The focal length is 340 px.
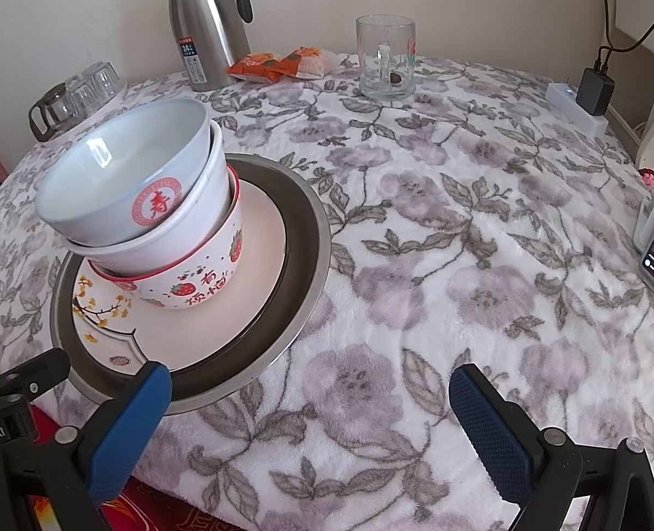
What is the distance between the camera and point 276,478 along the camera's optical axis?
18.2 cm

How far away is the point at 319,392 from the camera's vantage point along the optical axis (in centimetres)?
21.5

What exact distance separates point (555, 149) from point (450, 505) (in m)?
0.41

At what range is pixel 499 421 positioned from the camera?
0.07m

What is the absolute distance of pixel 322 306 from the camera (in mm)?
253

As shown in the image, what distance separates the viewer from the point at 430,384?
209mm

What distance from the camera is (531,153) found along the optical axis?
33.3 cm

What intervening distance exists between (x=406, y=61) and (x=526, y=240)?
28.0cm

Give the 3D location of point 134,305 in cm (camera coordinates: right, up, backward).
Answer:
(-14.8, -3.1, -22.6)

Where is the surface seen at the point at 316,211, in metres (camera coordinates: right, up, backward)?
(-0.007, 0.037, -0.230)

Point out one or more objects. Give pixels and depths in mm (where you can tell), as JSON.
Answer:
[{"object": "glass mug", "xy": [385, 57]}, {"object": "white bowl", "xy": [182, 231], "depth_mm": 155}, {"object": "steel plate", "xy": [307, 231], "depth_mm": 224}, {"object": "pale blue bowl", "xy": [122, 166], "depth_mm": 185}, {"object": "pale pink plate", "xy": [247, 280], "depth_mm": 213}, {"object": "strawberry bowl", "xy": [198, 285], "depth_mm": 196}]

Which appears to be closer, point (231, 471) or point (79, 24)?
point (231, 471)

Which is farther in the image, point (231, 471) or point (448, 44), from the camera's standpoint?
point (448, 44)

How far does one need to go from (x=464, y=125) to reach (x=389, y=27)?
0.511 ft

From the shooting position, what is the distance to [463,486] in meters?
0.17

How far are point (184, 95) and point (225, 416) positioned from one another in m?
0.57

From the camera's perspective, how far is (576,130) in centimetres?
36.4

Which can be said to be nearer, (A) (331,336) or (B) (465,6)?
(A) (331,336)
